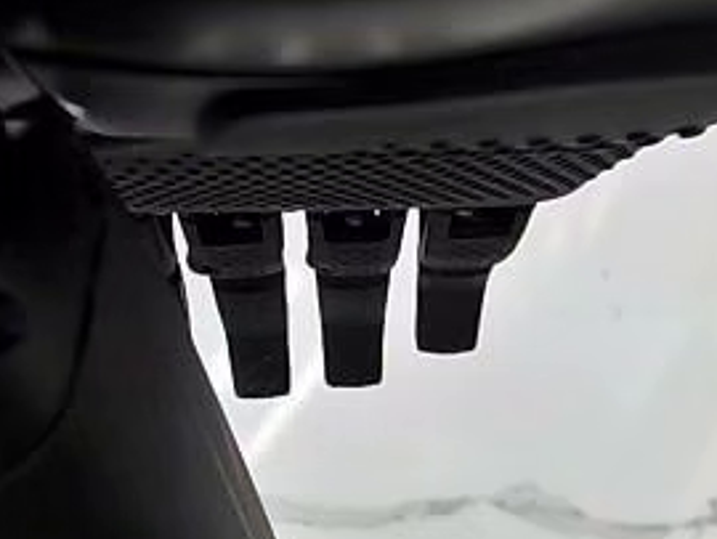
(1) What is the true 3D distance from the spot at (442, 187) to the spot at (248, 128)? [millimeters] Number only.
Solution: 27
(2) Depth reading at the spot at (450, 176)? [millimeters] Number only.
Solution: 80
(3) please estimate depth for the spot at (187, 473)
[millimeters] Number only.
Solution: 70
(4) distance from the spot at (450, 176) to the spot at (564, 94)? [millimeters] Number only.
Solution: 16
